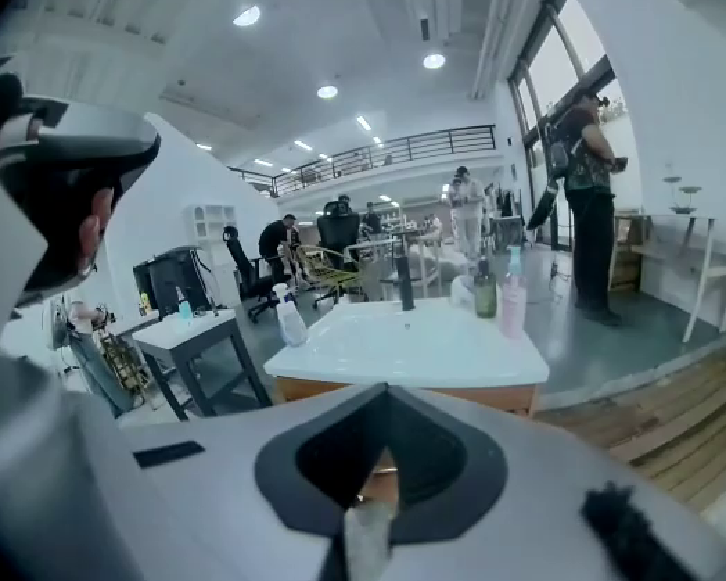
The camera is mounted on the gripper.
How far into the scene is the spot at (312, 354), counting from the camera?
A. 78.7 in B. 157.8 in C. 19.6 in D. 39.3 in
C
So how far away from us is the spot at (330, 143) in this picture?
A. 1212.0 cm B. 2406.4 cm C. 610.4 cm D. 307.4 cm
C
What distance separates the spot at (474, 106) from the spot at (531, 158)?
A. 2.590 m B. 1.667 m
A
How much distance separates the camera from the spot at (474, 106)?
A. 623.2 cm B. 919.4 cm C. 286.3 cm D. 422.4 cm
D
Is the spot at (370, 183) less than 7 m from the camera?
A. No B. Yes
B
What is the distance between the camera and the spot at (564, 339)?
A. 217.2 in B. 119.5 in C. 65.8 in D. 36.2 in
D
